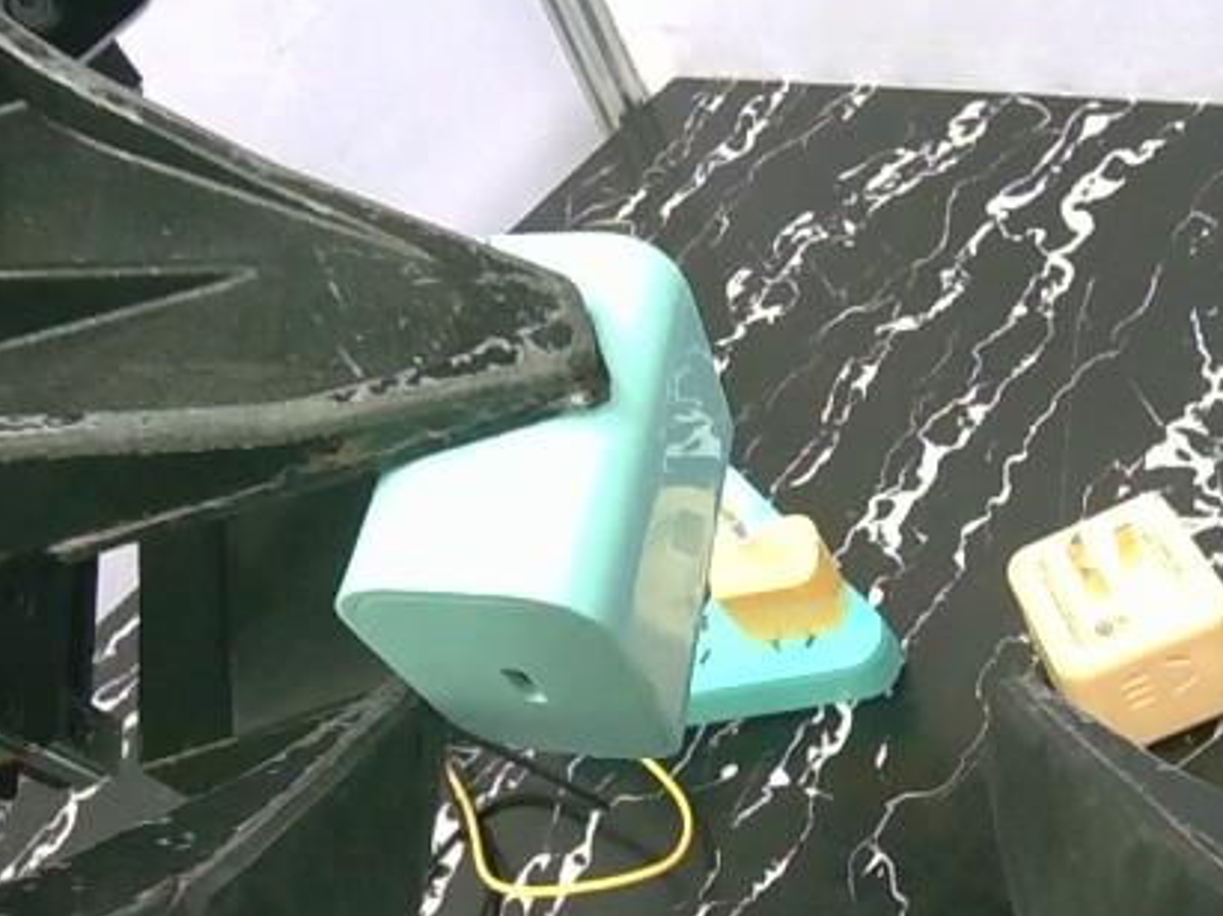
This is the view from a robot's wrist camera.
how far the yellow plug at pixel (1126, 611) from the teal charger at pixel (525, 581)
about 29.6 cm
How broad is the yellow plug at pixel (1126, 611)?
about 5.8 cm
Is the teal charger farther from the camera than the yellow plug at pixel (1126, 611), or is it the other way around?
the yellow plug
